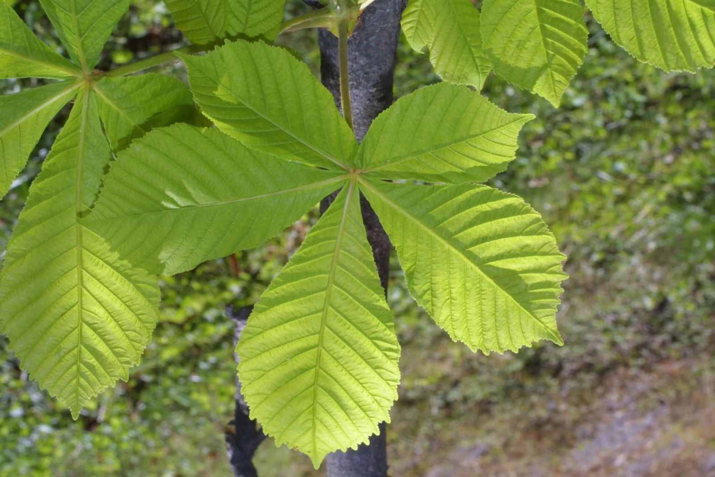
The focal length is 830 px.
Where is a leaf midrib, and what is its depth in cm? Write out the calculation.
Pixel: (78, 235)
Opposite edges: (72, 412), (86, 83)
Size in the image = √((86 − 72)² + (412 − 83)²) = 329 px
True size ≈ 15.6 cm
Distance from the camera = focal length × true size / size in the image = 830 × 15.6 / 329 = 39.4 cm
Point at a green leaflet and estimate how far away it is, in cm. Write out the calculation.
Pixel: (322, 343)
Opposite edges: (314, 465), (350, 183)
Size in the image = √((350 − 314)² + (465 − 183)²) = 284 px
True size ≈ 13.4 cm
Distance from the camera = focal length × true size / size in the image = 830 × 13.4 / 284 = 39.2 cm
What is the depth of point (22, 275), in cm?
39.7
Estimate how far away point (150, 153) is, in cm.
37.5
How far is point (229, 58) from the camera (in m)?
0.370
